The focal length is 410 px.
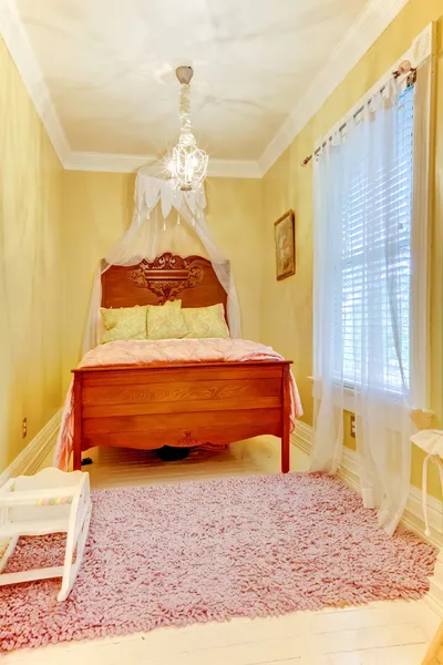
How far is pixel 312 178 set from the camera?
304 cm

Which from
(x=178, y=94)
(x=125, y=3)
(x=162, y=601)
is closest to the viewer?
(x=162, y=601)

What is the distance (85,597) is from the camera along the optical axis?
55.2 inches

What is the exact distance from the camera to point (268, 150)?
4121mm

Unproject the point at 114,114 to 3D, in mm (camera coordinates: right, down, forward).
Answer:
(-888, -1807, 3391)

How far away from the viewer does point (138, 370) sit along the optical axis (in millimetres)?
2432

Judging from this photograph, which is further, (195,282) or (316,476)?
(195,282)

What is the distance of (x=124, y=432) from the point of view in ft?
7.96

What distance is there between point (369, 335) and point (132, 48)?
7.44 ft

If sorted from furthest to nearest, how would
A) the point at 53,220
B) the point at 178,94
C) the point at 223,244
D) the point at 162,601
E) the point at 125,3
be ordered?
the point at 223,244, the point at 53,220, the point at 178,94, the point at 125,3, the point at 162,601

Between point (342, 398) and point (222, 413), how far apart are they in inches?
29.1

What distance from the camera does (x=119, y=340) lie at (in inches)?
145

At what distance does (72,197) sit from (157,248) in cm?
103

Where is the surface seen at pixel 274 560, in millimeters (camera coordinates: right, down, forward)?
(210, 909, 1631)

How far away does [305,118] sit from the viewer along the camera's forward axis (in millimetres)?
3275

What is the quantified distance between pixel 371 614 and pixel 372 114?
222cm

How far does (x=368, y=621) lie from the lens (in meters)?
1.33

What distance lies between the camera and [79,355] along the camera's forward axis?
4.30 meters

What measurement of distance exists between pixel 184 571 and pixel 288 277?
274 cm

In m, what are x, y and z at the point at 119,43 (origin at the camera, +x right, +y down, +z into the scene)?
(-0.63, -1.78, 2.51)

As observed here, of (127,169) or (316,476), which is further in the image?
(127,169)

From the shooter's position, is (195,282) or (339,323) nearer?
(339,323)

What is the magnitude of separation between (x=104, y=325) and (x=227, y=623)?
3.08m
